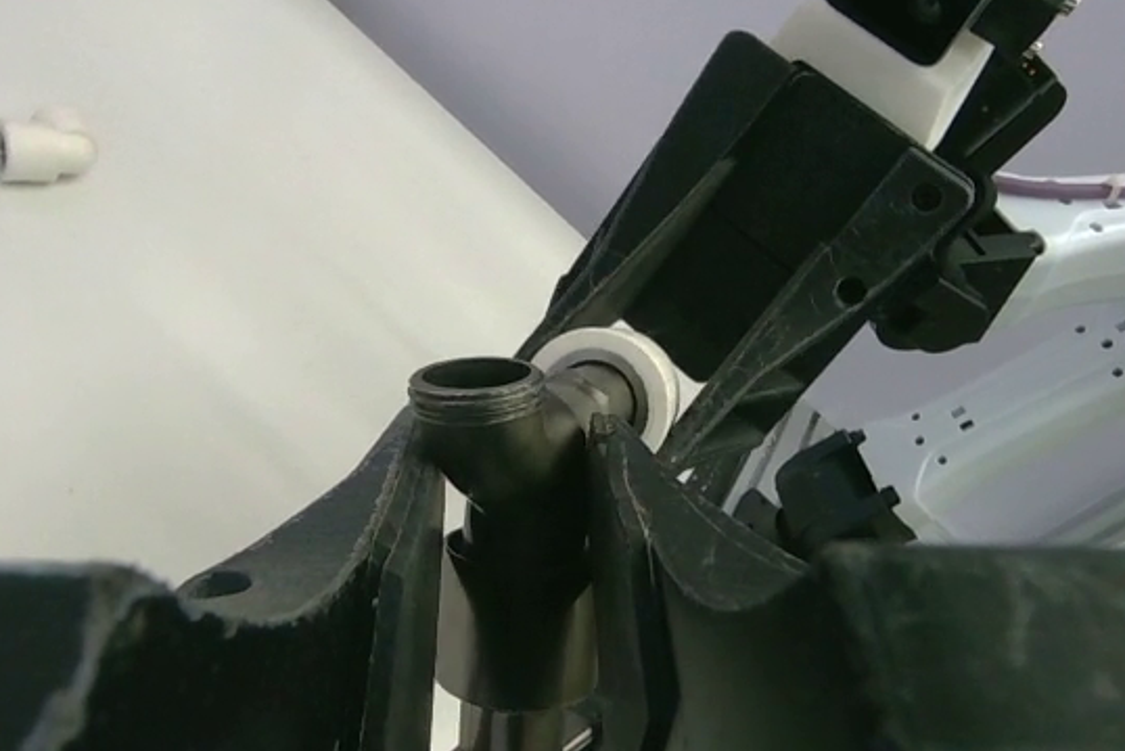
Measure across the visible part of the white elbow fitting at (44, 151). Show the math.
True span ≈ 4.1 cm
Endpoints: (34, 115), (53, 181)
Apparent span = √((53 − 34)² + (181 − 115)²) = 69 px
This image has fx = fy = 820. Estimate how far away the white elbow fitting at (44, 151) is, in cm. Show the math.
Distance = focal length × true span / apparent span = 820 × 4.1 / 69 = 48.7 cm
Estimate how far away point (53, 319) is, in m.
0.458
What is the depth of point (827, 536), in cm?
53.7
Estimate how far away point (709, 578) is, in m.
0.073
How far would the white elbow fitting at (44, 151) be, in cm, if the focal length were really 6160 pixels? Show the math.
Distance = focal length × true span / apparent span = 6160 × 4.1 / 69 = 366.0 cm
